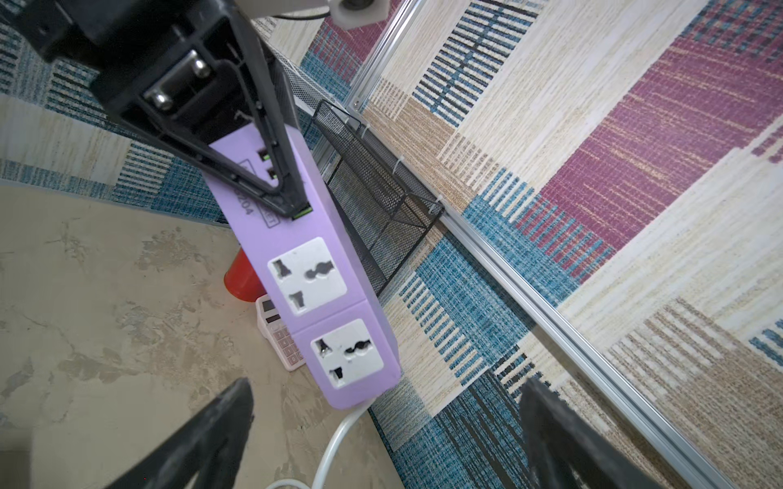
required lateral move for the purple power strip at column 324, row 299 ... left
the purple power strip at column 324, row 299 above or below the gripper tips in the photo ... above
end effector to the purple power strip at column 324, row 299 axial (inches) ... 2.3
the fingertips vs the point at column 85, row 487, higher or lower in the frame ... higher
